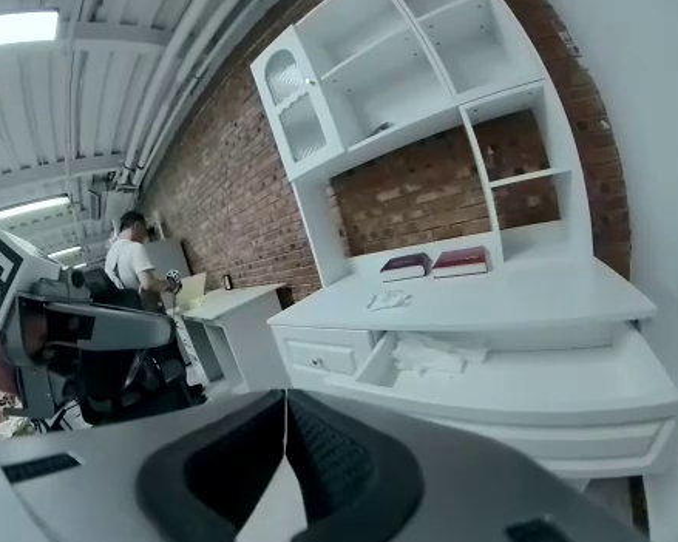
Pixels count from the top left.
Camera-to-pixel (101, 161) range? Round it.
roughly 1.8 m
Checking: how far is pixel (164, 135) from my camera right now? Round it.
roughly 1.7 m
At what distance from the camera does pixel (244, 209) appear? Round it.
roughly 1.7 m
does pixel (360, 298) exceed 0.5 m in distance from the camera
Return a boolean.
true
